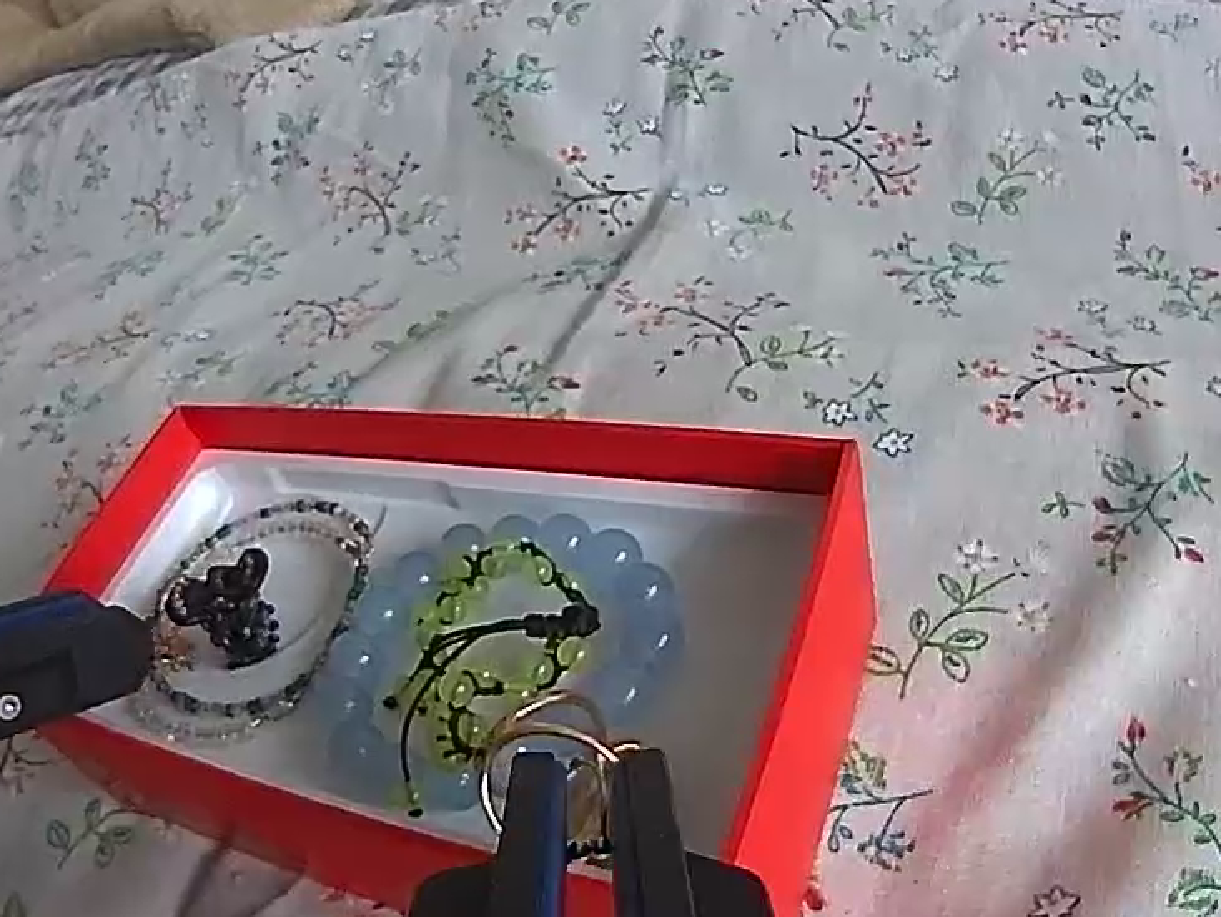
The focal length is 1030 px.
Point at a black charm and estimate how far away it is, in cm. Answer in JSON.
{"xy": [222, 599], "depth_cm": 21.3}
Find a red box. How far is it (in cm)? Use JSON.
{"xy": [370, 856], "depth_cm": 17.2}
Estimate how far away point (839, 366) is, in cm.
27.5
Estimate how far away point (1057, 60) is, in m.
0.333
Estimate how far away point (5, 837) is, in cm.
24.0
